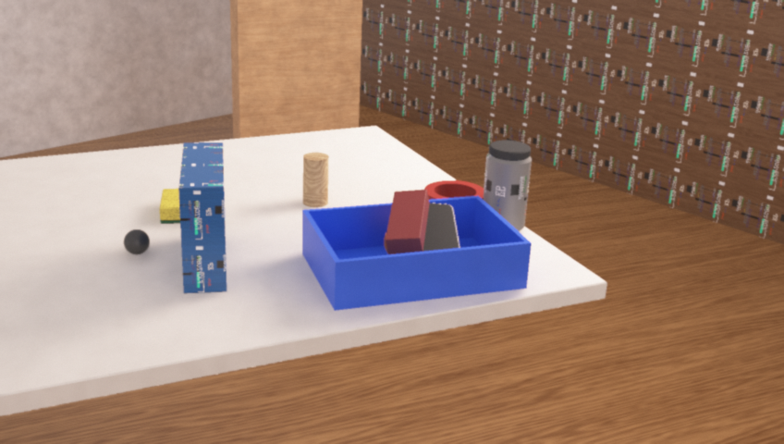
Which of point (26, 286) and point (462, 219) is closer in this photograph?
point (26, 286)

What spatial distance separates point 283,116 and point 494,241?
2543 millimetres

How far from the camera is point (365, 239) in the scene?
4.929 feet

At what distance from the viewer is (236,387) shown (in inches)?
111.61

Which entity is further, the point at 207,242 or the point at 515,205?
the point at 515,205

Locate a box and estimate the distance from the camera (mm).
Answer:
[202, 217], 1299 mm

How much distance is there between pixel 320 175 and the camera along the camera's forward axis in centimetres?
164.9

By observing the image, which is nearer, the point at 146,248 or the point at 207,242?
the point at 207,242

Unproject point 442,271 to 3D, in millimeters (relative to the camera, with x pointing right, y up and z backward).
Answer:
(73, -72, -1342)

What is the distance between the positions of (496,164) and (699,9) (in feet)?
9.59

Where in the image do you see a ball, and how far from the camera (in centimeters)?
[136,241], 143.1 centimeters

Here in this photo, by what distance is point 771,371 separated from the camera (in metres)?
3.06

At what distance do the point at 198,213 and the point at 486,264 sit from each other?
0.42 meters

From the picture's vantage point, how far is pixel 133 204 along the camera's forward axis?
164.5cm

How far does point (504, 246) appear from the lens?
4.461 ft

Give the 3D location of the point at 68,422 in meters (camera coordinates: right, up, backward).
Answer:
(-0.916, -0.568, -2.632)

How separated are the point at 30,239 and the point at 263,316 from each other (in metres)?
0.47

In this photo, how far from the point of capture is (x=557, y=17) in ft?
15.23

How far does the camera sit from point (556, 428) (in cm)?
270.3
